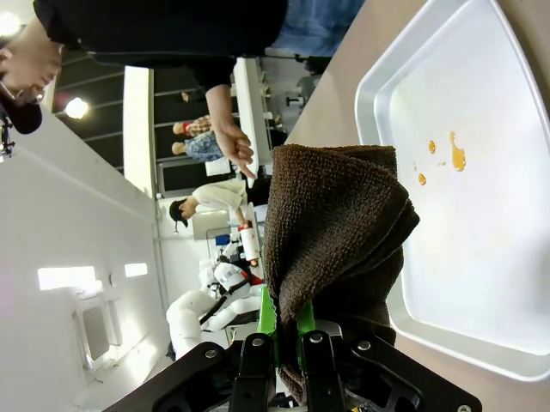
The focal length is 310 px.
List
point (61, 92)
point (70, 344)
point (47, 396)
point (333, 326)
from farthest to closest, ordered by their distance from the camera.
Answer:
point (61, 92) → point (70, 344) → point (47, 396) → point (333, 326)

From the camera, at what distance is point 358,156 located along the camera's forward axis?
5.20 inches

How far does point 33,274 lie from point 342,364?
2.527m

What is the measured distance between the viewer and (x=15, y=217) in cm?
168.1

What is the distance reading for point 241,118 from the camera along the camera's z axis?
216.7 cm

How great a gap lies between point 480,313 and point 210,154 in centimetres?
439.8

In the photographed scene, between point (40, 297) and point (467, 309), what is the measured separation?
2.547m

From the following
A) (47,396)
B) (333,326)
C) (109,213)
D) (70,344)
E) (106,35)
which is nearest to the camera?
(333,326)

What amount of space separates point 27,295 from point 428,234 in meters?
2.397

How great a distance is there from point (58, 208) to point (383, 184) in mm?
2997

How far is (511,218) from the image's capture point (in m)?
0.220

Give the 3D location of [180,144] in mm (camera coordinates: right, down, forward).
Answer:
(-1426, -1014, 4485)

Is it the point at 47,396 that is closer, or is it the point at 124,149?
the point at 47,396

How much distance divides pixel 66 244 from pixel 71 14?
254.6cm

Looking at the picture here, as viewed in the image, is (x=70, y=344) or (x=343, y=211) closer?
(x=343, y=211)

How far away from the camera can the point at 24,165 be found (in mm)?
1858

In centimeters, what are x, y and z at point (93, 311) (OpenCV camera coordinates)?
(-178.6, 97.0, 261.6)

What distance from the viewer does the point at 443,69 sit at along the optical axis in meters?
0.275

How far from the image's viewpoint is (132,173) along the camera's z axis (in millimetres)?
5051

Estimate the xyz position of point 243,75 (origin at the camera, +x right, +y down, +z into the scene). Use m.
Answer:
(-0.228, -0.980, 2.105)

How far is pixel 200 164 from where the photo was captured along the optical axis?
5.312 m

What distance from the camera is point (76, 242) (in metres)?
2.604

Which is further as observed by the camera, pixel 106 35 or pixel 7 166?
pixel 7 166
